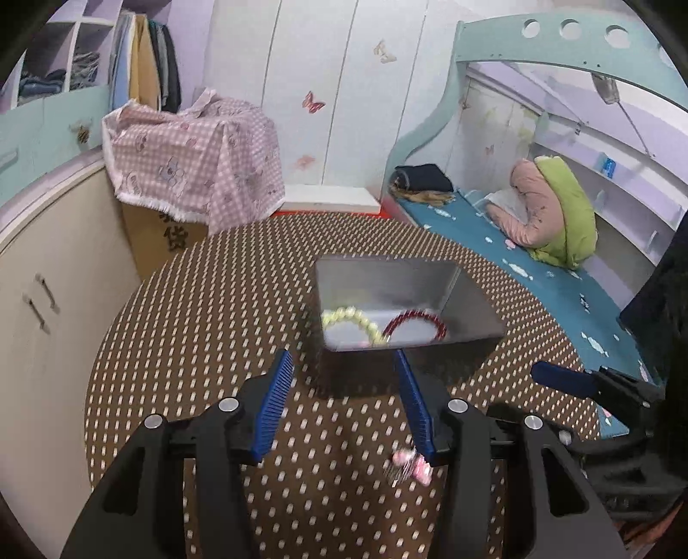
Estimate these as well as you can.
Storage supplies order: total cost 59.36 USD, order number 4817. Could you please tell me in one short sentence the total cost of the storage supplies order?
The total cost of the order is 59.36 USD.
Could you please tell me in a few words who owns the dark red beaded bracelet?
Can't tell from the photo.
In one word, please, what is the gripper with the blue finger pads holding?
Nothing
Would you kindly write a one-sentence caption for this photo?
A robot gripper reaches over a dotted brown tablecloth in a bedroom.
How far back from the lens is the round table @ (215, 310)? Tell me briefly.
Depth: 24.5 cm.
